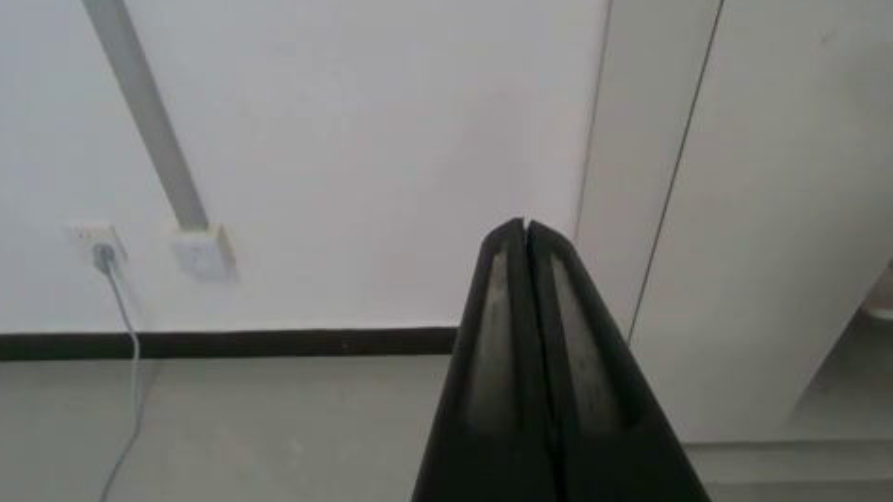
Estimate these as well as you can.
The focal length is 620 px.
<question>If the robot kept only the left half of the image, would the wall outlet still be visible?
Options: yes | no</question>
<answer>yes</answer>
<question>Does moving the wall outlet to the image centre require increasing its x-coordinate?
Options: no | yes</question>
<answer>yes</answer>
